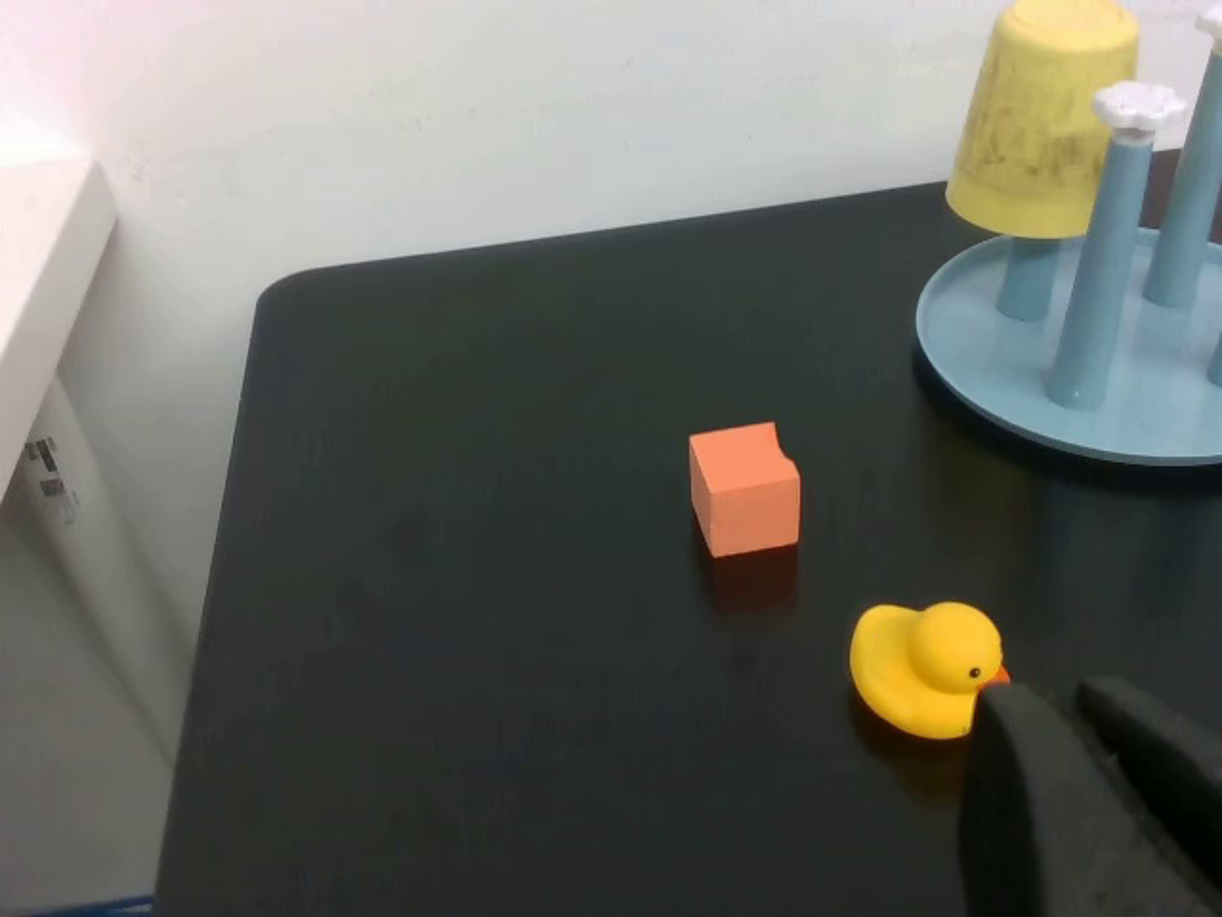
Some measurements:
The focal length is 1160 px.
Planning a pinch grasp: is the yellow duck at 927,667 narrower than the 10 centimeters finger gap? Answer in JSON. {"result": true}
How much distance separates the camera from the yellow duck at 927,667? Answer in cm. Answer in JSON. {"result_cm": 38.2}
